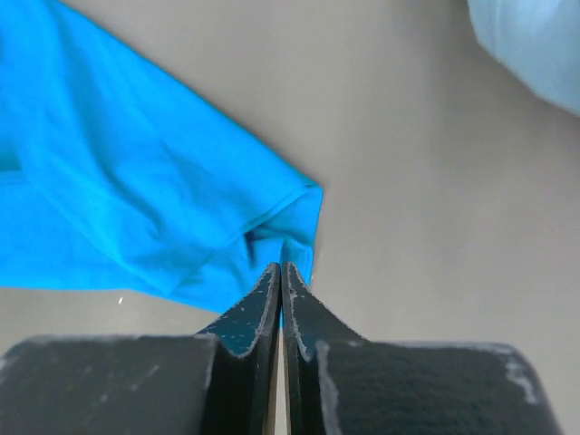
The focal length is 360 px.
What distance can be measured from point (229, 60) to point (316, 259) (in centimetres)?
18.1

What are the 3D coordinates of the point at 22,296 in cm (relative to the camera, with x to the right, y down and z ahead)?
(-24.0, 6.8, 31.4)

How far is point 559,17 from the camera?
165 millimetres

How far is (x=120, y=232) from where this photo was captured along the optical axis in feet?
0.968

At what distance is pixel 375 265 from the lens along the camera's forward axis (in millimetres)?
296

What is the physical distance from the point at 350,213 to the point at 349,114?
0.265ft

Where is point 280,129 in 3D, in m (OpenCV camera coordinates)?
(-0.008, -0.075, 0.293)

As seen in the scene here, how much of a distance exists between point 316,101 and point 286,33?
0.061 metres

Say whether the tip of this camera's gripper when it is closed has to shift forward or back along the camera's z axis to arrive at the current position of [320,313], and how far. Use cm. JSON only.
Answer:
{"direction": "back", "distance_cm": 5.8}

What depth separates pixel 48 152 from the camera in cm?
29.7

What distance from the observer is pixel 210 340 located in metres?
0.034

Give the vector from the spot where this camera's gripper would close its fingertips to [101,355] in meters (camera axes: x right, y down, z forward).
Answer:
(-0.014, -0.008, -0.117)

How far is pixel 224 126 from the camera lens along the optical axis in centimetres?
29.0

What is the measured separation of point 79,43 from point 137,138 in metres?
0.090

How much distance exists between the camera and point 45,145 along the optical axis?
29.7cm

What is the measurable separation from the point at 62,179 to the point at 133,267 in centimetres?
9.8

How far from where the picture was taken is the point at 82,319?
0.312m

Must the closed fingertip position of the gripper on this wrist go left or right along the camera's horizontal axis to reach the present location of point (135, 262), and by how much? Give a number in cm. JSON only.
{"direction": "left", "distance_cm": 12.3}

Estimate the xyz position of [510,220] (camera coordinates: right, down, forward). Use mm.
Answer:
(181, 0, 288)

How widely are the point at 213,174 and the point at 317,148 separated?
0.290 feet

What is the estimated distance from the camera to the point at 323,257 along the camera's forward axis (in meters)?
0.298

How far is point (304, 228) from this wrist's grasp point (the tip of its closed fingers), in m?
0.146
